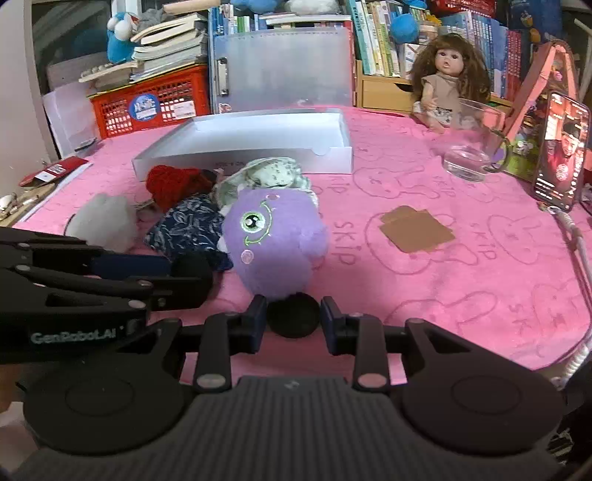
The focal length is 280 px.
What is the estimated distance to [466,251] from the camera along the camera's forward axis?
0.675 feet

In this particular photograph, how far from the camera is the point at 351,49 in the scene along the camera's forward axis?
518mm

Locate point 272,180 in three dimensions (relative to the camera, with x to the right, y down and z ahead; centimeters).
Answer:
(-1.6, -4.2, 20.7)

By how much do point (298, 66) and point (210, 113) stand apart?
9.92 inches

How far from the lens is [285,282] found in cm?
16.0

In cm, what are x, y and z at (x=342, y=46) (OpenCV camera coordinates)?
(11.3, -43.4, 51.6)

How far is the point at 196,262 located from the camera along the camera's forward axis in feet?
0.585

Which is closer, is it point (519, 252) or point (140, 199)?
point (519, 252)

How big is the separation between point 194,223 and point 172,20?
23.96 inches

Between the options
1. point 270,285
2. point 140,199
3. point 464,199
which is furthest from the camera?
point 140,199

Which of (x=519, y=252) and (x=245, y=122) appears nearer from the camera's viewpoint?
(x=519, y=252)

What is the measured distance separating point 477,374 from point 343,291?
13.6cm

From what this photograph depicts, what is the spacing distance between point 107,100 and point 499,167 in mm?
922

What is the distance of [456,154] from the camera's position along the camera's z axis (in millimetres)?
326

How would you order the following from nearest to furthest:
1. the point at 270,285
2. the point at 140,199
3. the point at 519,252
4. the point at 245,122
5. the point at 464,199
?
the point at 270,285, the point at 519,252, the point at 464,199, the point at 140,199, the point at 245,122

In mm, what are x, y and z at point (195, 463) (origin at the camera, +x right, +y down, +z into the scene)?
(-16, 38, 32)

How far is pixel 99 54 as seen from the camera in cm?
57.1

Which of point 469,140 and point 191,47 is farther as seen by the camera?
point 191,47

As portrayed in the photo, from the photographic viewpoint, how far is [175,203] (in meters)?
0.242

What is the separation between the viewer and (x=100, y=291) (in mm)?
87

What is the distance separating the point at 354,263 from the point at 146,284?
0.482 feet

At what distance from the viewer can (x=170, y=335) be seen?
0.076 meters

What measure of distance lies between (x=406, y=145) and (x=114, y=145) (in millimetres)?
651
